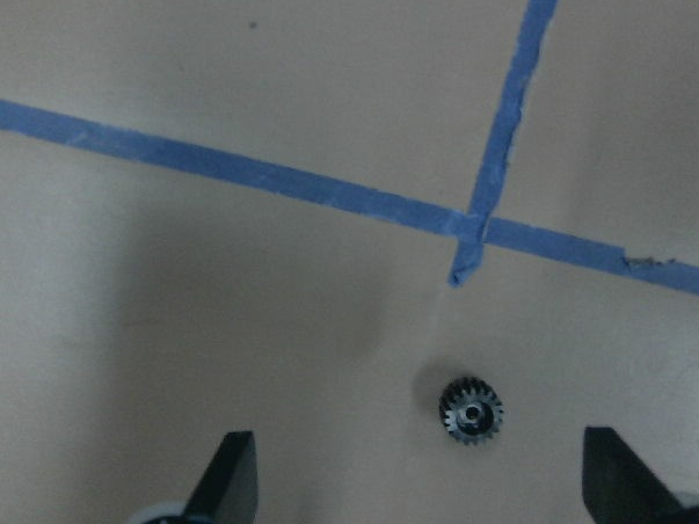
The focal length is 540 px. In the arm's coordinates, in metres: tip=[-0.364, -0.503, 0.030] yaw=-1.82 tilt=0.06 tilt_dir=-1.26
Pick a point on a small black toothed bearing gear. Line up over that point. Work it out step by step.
Small black toothed bearing gear: at (470, 407)
Where the gripper would land: (403, 394)
Gap right in the picture ≈ 0.023 m
Gap up in the picture ≈ -0.004 m
Picture right, in the arm's axes = (cos(yaw), sin(yaw)) = (cos(-1.82), sin(-1.82)) = (-0.247, -0.969)
Picture up, in the arm's axes = (-sin(yaw), cos(yaw)) = (0.969, -0.247)
Move = gap right · picture right + gap up · picture up = 0.023 · (-0.247, -0.969) + (-0.004) · (0.969, -0.247) = (-0.010, -0.021) m
New position = tip + move = (-0.364, -0.503) + (-0.010, -0.021) = (-0.374, -0.524) m
Distance to move = √((-0.010)² + (-0.021)²) = 0.023 m
Already lined up (within 0.02 m)? 0.023 ≥ 0.02, so no
